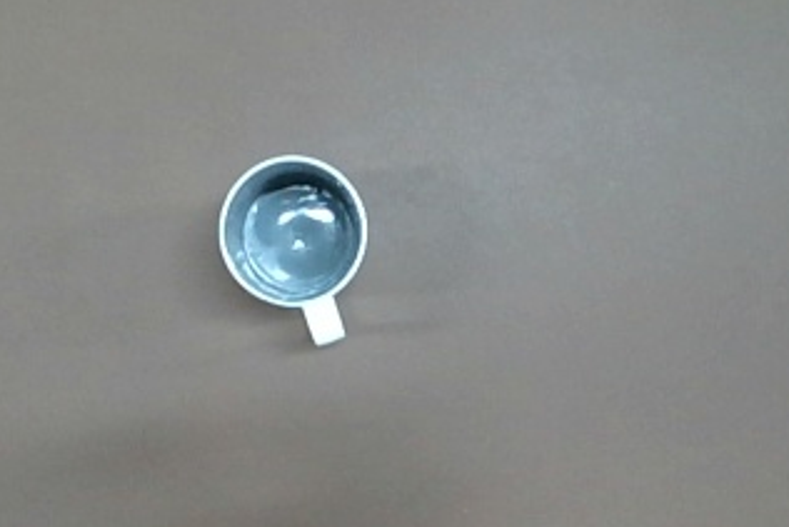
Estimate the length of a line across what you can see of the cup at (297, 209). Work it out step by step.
Actual span ≈ 8.7 cm
Opposite edges: (274, 303), (311, 158)
Span in the image = √((311 − 274)² + (303 − 158)²) = 150 px
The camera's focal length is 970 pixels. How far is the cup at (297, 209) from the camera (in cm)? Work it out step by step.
Distance = focal length × actual span / span in the image = 970 × 8.7 / 150 = 56.3 cm
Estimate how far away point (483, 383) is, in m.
0.639
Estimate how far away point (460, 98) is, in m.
0.615
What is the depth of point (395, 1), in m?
0.607
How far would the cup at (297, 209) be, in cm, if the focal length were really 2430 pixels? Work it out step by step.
Distance = focal length × actual span / span in the image = 2430 × 8.7 / 150 = 140.9 cm
